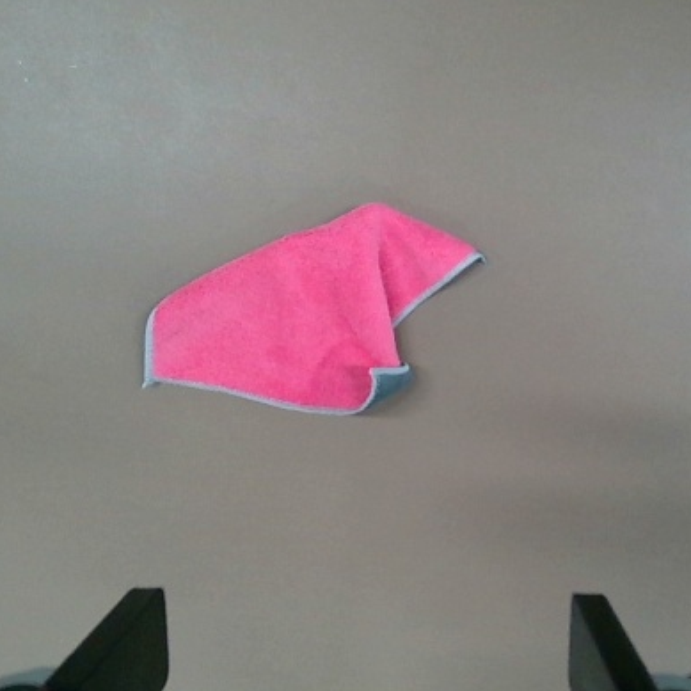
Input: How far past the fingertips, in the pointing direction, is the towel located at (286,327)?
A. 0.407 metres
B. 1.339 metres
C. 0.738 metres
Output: A. 0.407 metres
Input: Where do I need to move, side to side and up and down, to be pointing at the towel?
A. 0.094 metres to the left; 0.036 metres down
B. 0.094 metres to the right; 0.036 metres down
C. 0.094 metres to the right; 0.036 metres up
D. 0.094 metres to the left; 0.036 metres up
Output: D. 0.094 metres to the left; 0.036 metres up
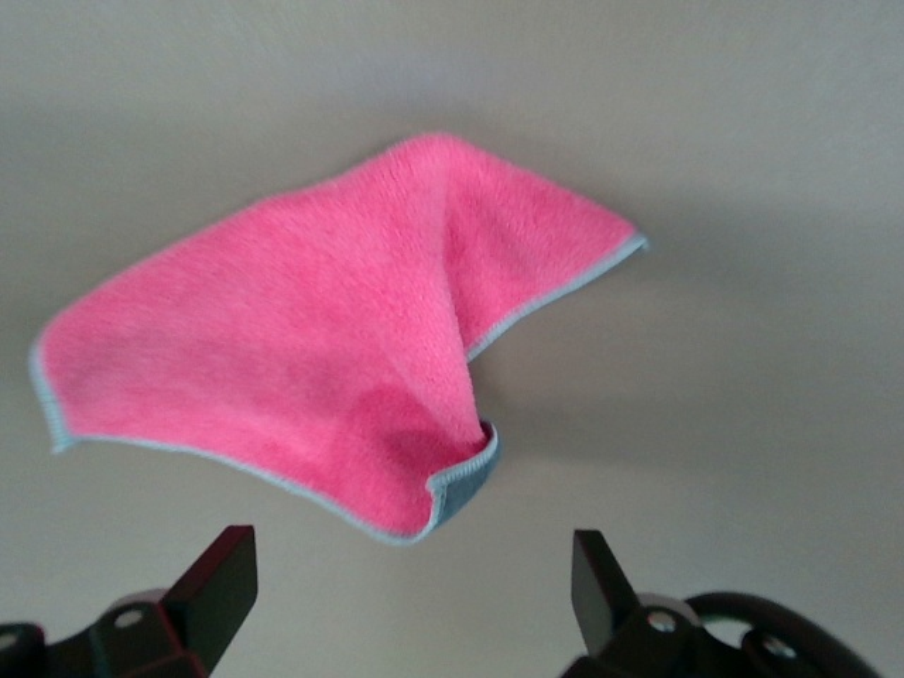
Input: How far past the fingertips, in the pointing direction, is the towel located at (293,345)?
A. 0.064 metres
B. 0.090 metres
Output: B. 0.090 metres
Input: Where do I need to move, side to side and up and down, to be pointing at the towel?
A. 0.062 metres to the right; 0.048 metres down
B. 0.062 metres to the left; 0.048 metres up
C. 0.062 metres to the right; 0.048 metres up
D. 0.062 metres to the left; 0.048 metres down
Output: B. 0.062 metres to the left; 0.048 metres up
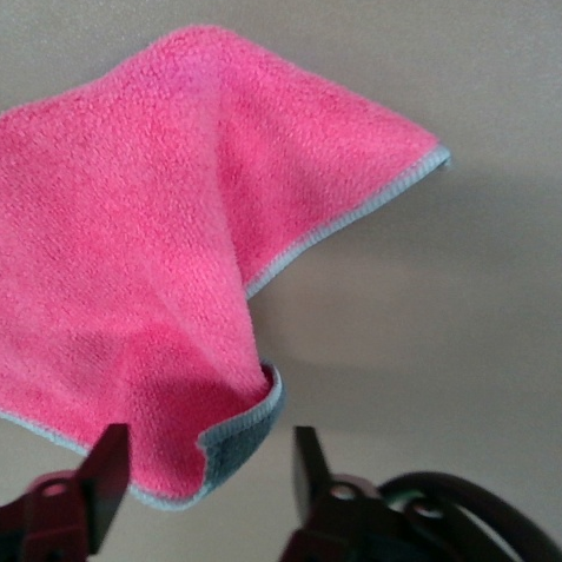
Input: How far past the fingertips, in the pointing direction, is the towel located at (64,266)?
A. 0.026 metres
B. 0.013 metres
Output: A. 0.026 metres
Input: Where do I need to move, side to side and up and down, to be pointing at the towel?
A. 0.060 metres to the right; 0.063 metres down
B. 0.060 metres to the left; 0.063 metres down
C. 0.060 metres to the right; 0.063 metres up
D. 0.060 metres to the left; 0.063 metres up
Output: D. 0.060 metres to the left; 0.063 metres up
